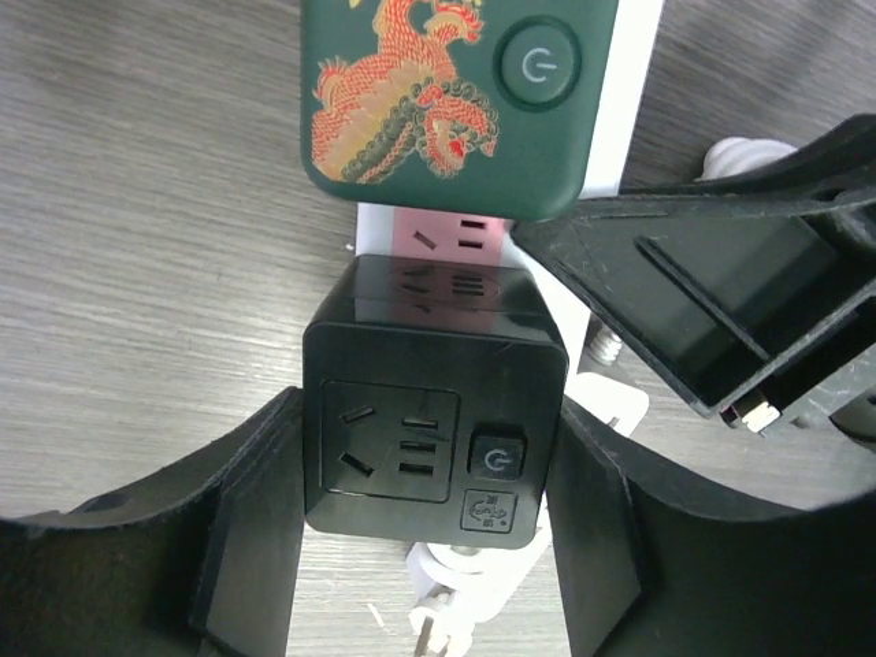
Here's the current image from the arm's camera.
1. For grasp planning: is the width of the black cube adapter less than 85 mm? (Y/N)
Y
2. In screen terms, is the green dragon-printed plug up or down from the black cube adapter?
up
